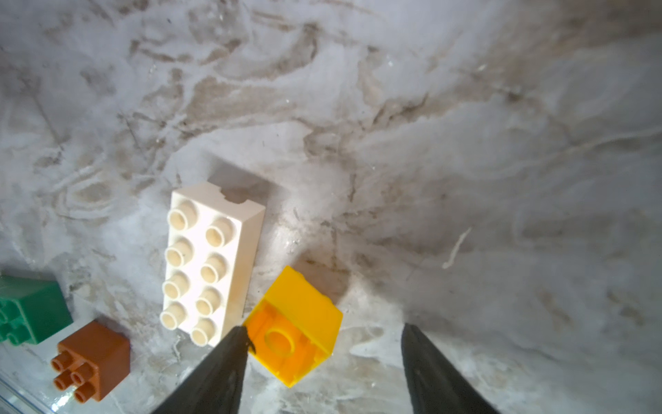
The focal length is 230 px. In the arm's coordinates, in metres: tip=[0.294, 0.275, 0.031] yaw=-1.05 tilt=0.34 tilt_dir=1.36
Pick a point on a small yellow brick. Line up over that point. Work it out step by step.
Small yellow brick: at (300, 311)
Where the gripper would land: (327, 338)
Gap right in the image ~ -0.011 m
Gap up in the image ~ 0.011 m
Image right, in the arm's axes = (cos(yaw), sin(yaw)) = (cos(-1.05), sin(-1.05)) = (0.498, -0.867)
Image up, in the arm's axes = (-sin(yaw), cos(yaw)) = (0.867, 0.498)
Move = gap right * image right + gap up * image up = -0.011 * (0.498, -0.867) + 0.011 * (0.867, 0.498) = (0.004, 0.015) m
New position = tip + move = (0.294, 0.275) + (0.004, 0.015) = (0.298, 0.290) m
Length of the move = sqrt(0.004**2 + 0.015**2) = 0.016 m
Lined up before moving (within 0.02 m)? 0.016 < 0.02, so yes
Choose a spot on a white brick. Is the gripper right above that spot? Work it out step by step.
White brick: at (207, 264)
Where the gripper would land: (327, 338)
Gap right in the image ~ -0.046 m
Gap up in the image ~ 0.029 m
Image right, in the arm's axes = (cos(yaw), sin(yaw)) = (cos(-1.05), sin(-1.05)) = (0.498, -0.867)
Image up, in the arm's axes = (-sin(yaw), cos(yaw)) = (0.867, 0.498)
Move = gap right * image right + gap up * image up = -0.046 * (0.498, -0.867) + 0.029 * (0.867, 0.498) = (0.002, 0.054) m
New position = tip + move = (0.294, 0.275) + (0.002, 0.054) = (0.296, 0.329) m
Length of the move = sqrt(0.002**2 + 0.054**2) = 0.054 m
Lined up (within 0.02 m)? 0.054 >= 0.02, so no
